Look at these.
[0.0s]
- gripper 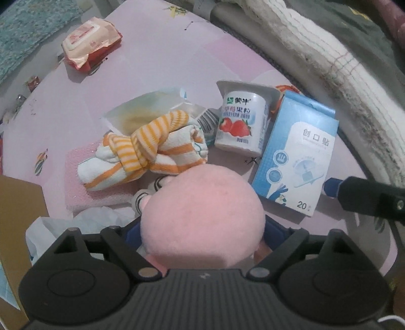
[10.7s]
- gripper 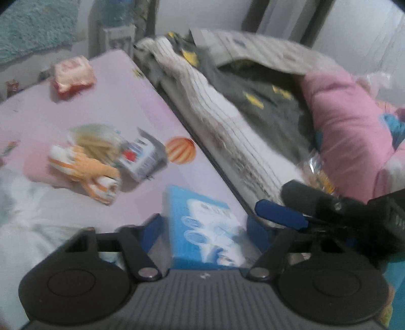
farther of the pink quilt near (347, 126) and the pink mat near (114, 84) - the pink mat
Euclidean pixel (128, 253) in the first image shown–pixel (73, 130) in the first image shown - 28 centimeters
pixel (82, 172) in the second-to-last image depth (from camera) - 15 centimeters
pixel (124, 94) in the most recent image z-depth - 40 centimeters
